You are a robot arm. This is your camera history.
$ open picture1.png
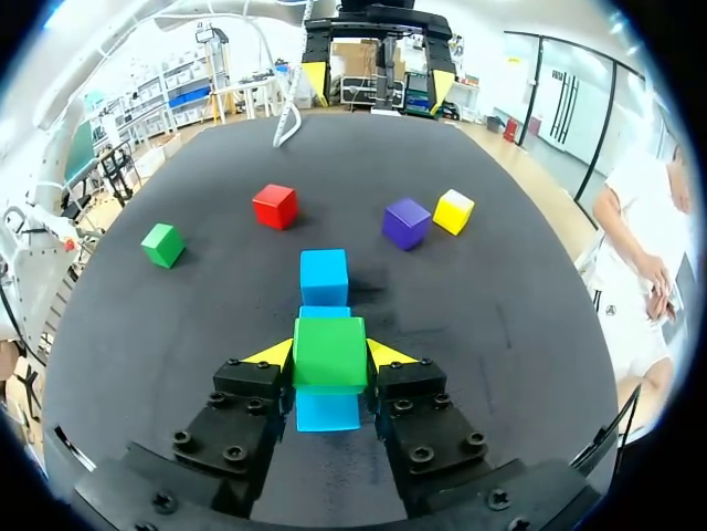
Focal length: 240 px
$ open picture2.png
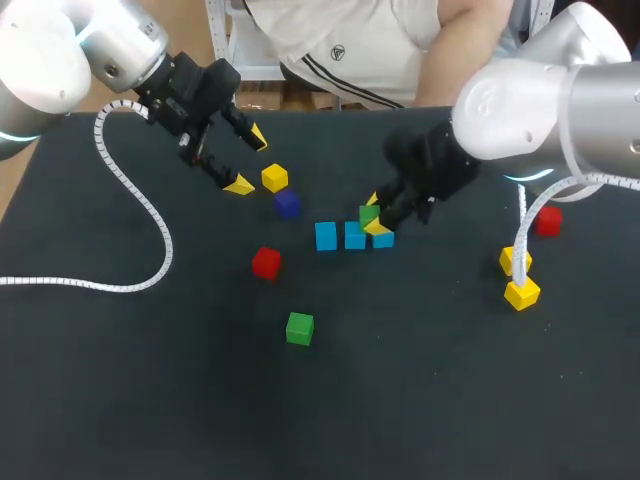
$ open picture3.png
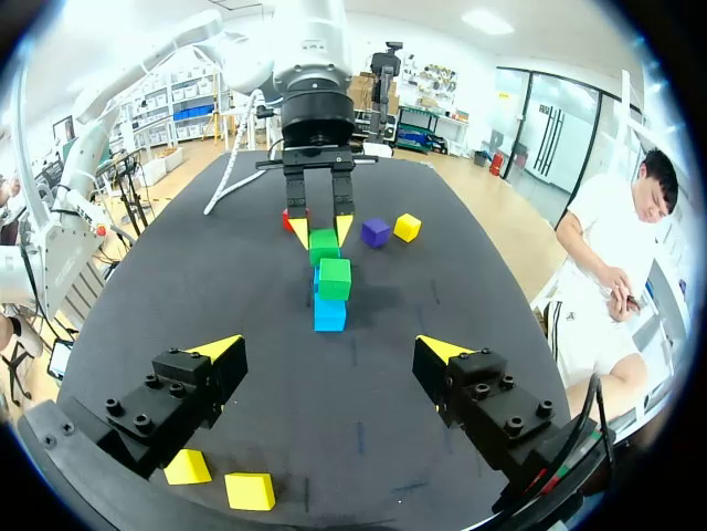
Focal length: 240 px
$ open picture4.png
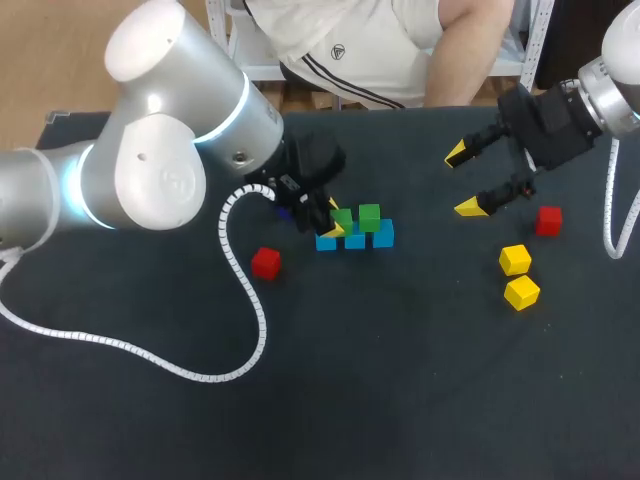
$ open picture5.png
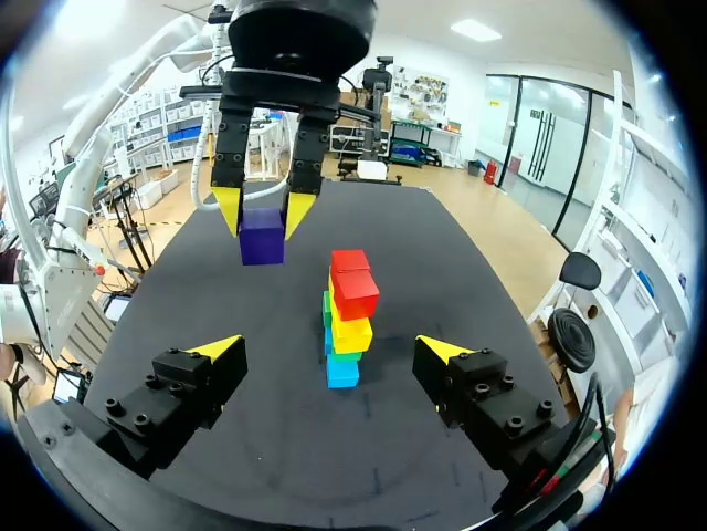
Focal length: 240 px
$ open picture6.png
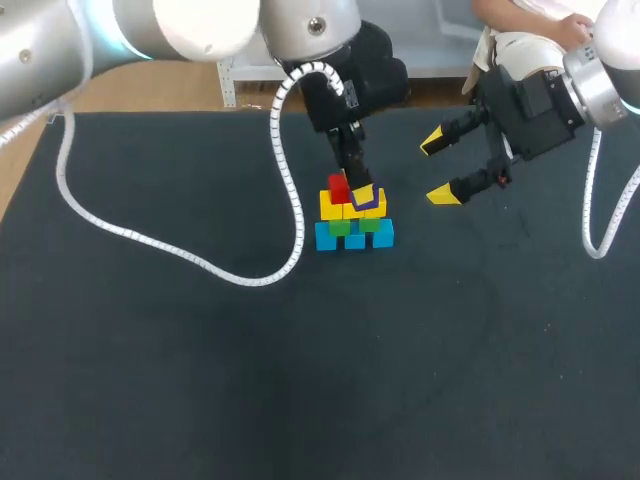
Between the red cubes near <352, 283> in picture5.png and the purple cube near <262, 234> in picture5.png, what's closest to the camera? the purple cube
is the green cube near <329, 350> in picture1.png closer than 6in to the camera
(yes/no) yes
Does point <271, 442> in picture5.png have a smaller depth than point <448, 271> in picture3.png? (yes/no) yes
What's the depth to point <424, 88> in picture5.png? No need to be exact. roughly 131in
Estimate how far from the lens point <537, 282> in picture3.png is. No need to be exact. roughly 58in
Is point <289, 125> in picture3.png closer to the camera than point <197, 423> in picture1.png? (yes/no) no
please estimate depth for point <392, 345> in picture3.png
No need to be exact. roughly 9in
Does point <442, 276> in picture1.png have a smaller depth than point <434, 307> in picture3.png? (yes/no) yes
